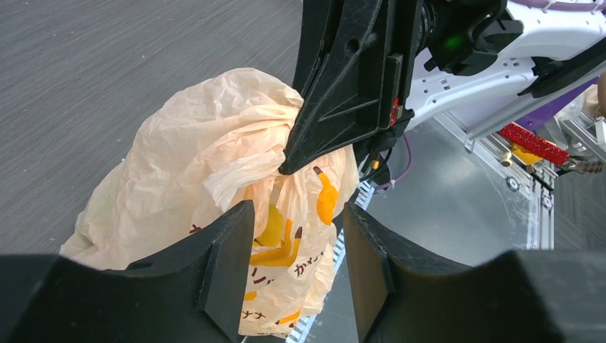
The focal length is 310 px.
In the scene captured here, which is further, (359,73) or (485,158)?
(485,158)

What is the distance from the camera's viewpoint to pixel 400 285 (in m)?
0.066

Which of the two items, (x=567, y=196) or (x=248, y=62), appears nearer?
(x=248, y=62)

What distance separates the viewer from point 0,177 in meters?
0.328

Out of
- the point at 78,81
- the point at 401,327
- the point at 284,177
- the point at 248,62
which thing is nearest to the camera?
the point at 401,327

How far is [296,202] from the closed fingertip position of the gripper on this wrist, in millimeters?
37

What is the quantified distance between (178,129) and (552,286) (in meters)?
0.183

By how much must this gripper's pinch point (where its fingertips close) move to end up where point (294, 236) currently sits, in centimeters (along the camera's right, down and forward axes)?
(-0.2, 2.2, 4.2)

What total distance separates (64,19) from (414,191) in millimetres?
623

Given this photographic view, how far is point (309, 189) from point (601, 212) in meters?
3.599

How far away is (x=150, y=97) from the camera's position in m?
0.438

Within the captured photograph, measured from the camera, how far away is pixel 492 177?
28.43 inches

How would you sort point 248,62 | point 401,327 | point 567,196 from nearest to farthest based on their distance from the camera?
point 401,327
point 248,62
point 567,196

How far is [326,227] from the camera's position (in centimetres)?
21.7

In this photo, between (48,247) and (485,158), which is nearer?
(48,247)

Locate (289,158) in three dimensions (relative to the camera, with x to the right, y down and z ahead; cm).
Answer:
(-0.8, -0.8, 17.8)

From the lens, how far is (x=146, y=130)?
0.618ft

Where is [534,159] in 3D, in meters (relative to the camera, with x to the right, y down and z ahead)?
(0.606, -0.033, 0.802)

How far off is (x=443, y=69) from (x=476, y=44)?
0.035 meters

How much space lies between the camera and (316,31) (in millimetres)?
185

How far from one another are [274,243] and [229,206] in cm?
3.8

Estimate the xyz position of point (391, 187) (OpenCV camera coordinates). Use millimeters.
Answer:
(162, 28, 567)

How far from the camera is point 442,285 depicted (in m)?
0.047

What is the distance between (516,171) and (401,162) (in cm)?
38.8

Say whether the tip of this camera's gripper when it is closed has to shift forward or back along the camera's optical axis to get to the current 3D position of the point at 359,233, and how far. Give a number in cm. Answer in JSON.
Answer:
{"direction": "back", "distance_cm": 4.2}

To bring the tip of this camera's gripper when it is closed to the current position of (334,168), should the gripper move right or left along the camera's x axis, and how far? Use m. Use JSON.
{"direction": "right", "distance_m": 0.025}

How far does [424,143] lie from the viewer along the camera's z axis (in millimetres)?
662
